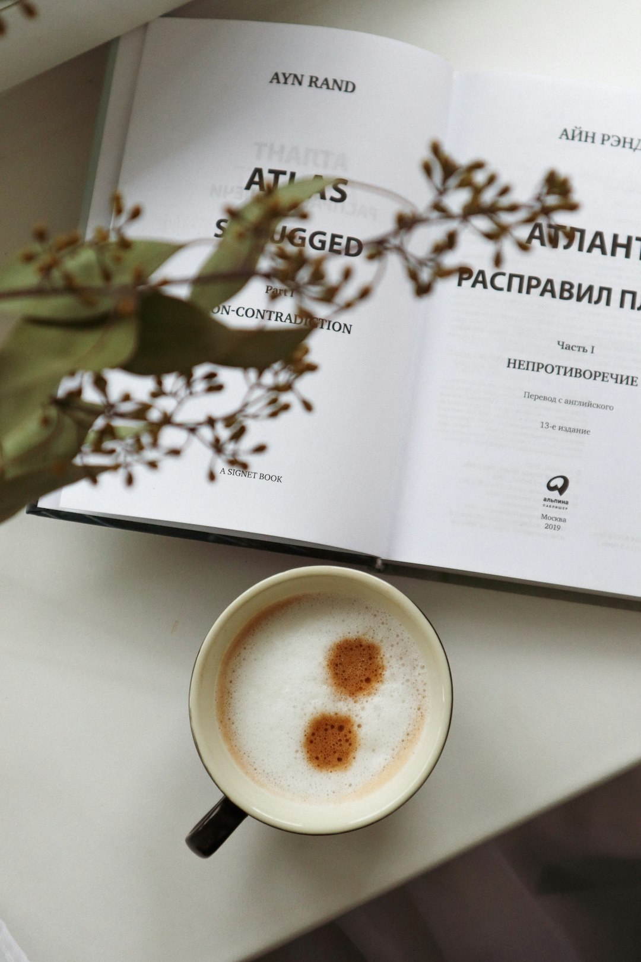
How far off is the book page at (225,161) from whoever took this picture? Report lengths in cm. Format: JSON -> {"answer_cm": 49.5}
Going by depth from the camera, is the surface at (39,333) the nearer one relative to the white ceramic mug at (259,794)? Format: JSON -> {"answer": true}
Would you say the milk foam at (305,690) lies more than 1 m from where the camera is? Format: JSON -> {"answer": false}
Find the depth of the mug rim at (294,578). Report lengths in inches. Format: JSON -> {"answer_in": 18.0}
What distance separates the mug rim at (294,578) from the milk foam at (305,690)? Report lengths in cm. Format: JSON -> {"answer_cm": 4.2}
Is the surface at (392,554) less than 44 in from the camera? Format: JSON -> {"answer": true}
